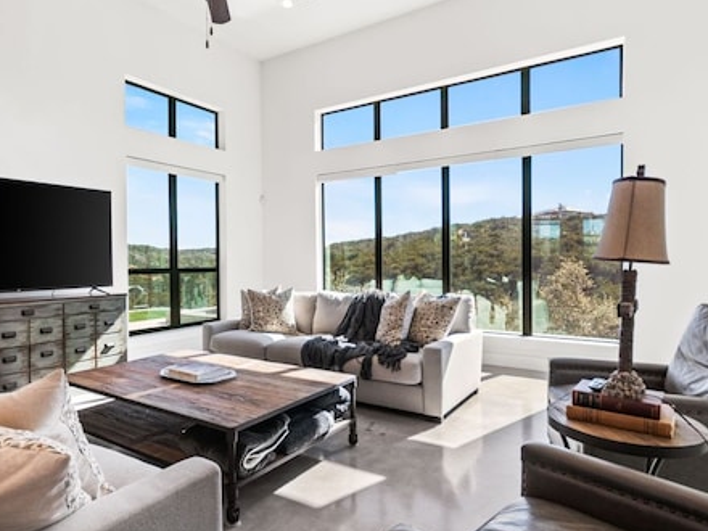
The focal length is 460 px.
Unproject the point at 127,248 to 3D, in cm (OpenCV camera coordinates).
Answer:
(-249, -19, 490)

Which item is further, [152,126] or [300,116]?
[300,116]

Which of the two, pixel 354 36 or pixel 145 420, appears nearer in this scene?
pixel 145 420

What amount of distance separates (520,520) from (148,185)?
513 centimetres

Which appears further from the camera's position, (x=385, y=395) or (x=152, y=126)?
(x=152, y=126)

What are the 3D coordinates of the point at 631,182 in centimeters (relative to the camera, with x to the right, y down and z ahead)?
(107, -32, 182)

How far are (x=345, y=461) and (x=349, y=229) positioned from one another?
3.75 m

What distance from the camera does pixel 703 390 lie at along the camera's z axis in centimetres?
214

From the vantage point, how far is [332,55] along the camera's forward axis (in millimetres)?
5923

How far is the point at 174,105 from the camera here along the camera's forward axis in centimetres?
547

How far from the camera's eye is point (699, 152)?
13.2 feet

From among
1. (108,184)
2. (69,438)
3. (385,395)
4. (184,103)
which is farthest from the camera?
(184,103)

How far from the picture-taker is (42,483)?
90 cm

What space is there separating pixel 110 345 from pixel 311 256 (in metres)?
2.72

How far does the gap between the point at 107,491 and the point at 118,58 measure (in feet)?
15.8

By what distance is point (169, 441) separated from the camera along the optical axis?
242 cm

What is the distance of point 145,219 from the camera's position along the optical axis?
17.0ft

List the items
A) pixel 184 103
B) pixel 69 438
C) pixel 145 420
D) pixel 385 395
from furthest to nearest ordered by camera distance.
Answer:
pixel 184 103 → pixel 385 395 → pixel 145 420 → pixel 69 438

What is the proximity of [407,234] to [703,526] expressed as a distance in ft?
15.1

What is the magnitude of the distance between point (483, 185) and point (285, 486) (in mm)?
3838

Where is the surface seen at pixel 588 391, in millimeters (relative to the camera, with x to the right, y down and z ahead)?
(928, 503, 1869)

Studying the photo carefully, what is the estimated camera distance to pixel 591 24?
438 cm

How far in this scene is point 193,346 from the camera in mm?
5686
